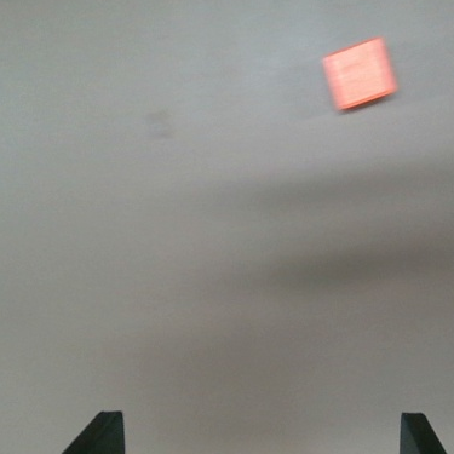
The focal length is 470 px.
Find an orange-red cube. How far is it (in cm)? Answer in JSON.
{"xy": [360, 76], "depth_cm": 41.8}
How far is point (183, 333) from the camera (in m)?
0.56
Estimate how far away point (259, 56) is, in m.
0.46
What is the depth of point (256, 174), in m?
0.50
